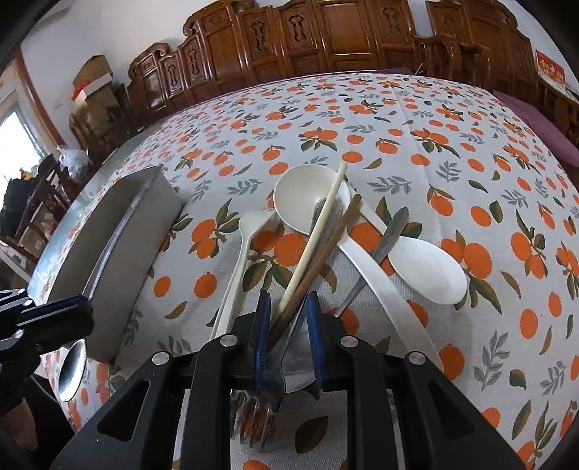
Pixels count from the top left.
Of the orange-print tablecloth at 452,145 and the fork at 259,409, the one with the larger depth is the orange-print tablecloth.
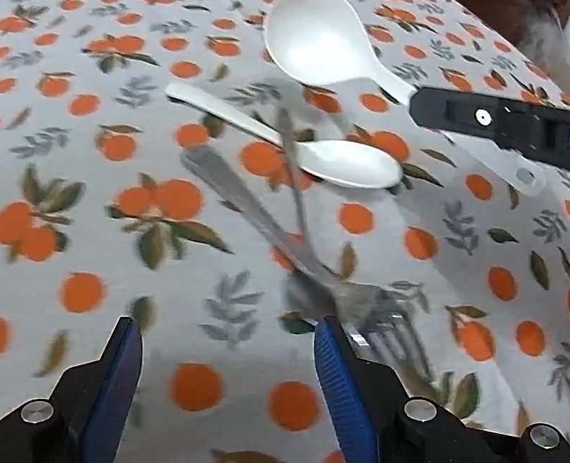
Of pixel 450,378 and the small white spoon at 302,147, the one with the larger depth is the small white spoon at 302,147.
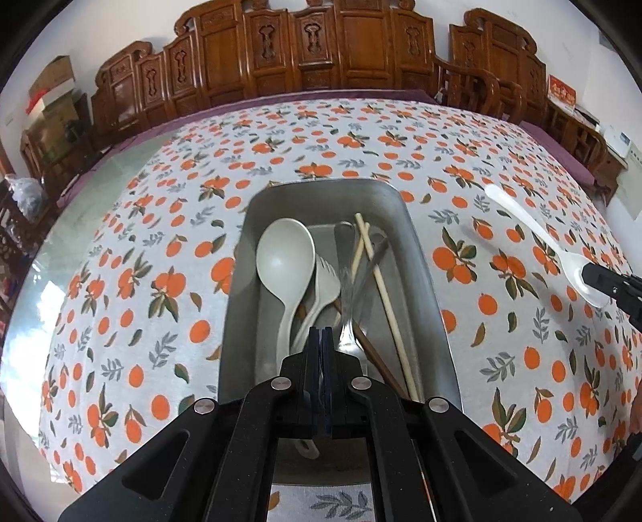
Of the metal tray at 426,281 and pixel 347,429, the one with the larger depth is the metal tray at 426,281.
